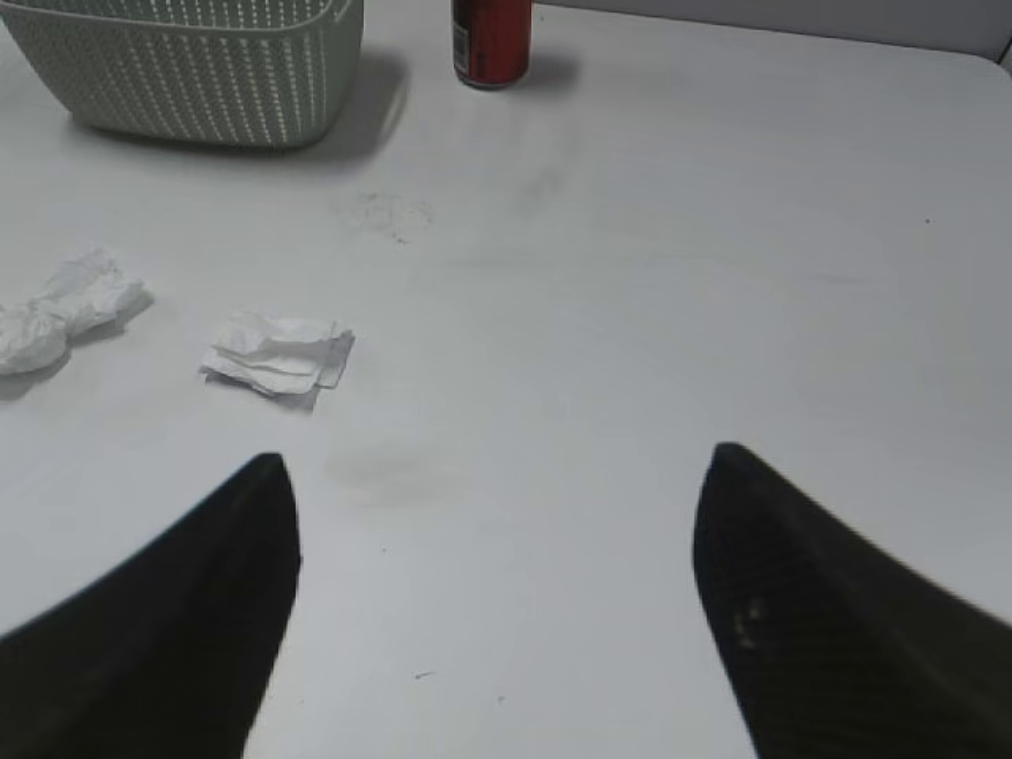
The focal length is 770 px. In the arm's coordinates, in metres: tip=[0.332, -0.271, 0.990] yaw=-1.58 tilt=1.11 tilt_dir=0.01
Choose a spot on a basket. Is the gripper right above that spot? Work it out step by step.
Basket: pixel (219, 71)
Going straight down, the gripper lands at: (511, 752)
Error right in the image: about -0.130 m
Error up in the image: about 0.278 m
Image right, in the arm's axes = (cos(yaw), sin(yaw)) = (cos(-1.58), sin(-1.58)) = (-0.009, -1.000)
Image up, in the arm's axes = (-sin(yaw), cos(yaw)) = (1.000, -0.009)
Move = error right * image right + error up * image up = -0.130 * (-0.009, -1.000) + 0.278 * (1.000, -0.009) = (0.279, 0.127) m
Target = tip + move = (0.332, -0.271) + (0.279, 0.127) = (0.611, -0.144) m
Length of the move = sqrt(0.279^2 + 0.127^2) = 0.307 m
Lined up (within 0.02 m)? 0.307 >= 0.02, so no
